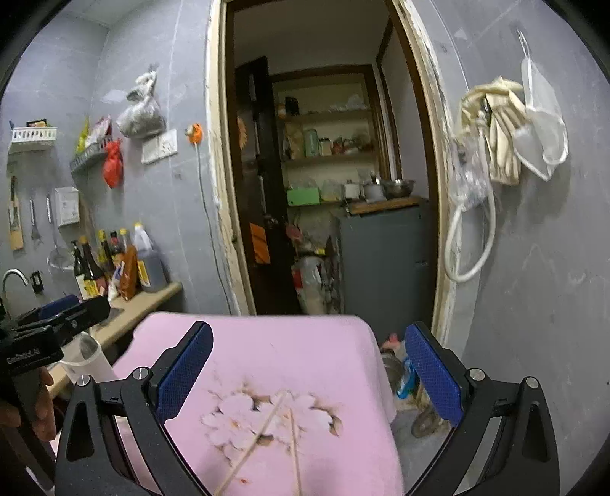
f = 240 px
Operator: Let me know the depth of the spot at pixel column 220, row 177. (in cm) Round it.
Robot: 68 centimeters
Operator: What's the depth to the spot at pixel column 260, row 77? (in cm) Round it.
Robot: 126 centimeters
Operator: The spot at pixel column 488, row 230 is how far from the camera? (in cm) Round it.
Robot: 54 centimeters
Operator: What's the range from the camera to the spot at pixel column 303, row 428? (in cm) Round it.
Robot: 23 centimeters
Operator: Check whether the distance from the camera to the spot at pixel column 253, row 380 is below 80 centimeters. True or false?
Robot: true
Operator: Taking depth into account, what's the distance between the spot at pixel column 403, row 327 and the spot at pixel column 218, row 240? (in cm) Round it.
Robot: 103 centimeters
